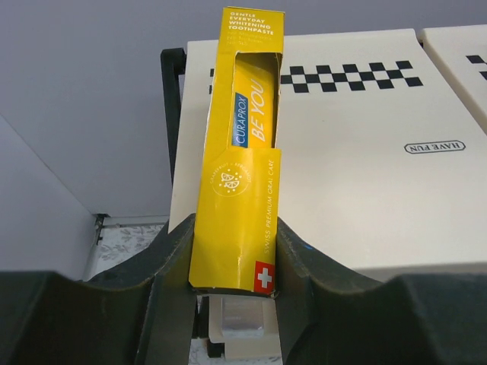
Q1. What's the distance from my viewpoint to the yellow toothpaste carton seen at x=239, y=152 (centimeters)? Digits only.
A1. 13.0

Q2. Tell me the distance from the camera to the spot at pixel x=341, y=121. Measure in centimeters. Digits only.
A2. 23.3

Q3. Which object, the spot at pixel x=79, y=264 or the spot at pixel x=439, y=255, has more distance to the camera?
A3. spot at pixel x=79, y=264

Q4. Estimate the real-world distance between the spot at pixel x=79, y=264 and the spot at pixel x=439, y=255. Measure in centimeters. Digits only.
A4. 65.8

